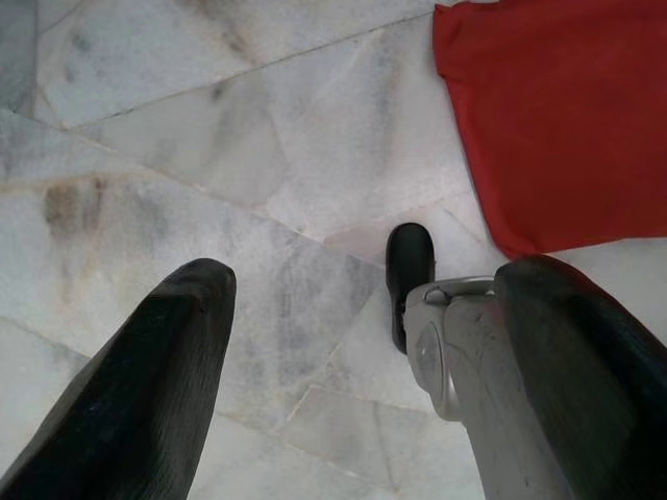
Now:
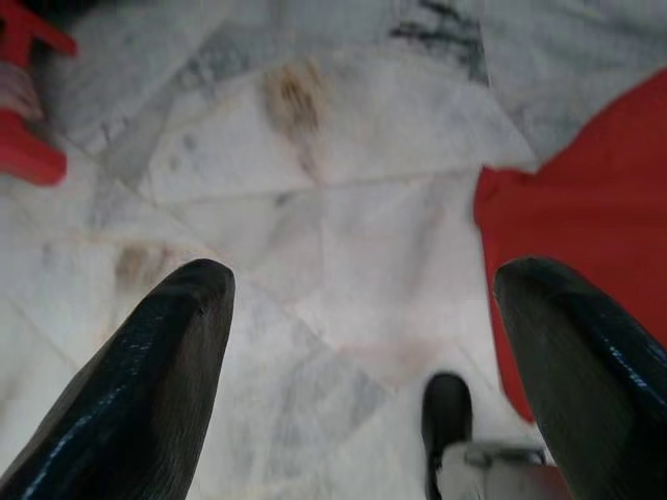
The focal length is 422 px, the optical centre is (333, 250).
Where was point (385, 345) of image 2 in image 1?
[369, 225]
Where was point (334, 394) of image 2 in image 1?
[328, 286]
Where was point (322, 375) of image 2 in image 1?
[312, 270]
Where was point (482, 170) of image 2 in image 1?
[434, 10]
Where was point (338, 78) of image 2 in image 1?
out of view
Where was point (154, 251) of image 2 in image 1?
[85, 186]
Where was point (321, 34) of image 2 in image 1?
out of view
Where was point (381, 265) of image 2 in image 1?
[347, 142]
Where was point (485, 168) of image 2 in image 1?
[437, 7]
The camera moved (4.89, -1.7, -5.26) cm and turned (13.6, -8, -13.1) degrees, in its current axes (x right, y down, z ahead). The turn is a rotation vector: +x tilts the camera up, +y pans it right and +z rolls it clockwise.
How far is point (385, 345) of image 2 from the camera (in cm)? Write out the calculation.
Match in image 1: (369, 225)
Lens distortion: small
Without the rotation = (369, 225) rotated by (-13.6, 8, 13.1) degrees = (424, 342)
Shift in x = 424 - 385 = 39 px
Pixels from centre = 424 - 333 = 91 px
Depth = (focal length * move right - pixels from centre * move ahead) / shift = (422 * 4.89 - 91 * (-5.26)) / 39 = (2063.58 - (-478.66)) / 39 = 2542.24 / 39 = 65.2 cm
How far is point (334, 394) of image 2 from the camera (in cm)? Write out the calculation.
Match in image 1: (328, 286)
Lens distortion: small
Without the rotation = (328, 286) rotated by (-13.6, 8, 13.1) degrees = (368, 396)
Shift in x = 368 - 334 = 34 px
Pixels from centre = 368 - 333 = 35 px
Depth = (focal length * move right - pixels from centre * move ahead) / shift = (422 * 4.89 - 35 * (-5.26)) / 34 = (2063.58 - (-184.1)) / 34 = 2247.68 / 34 = 66.1 cm
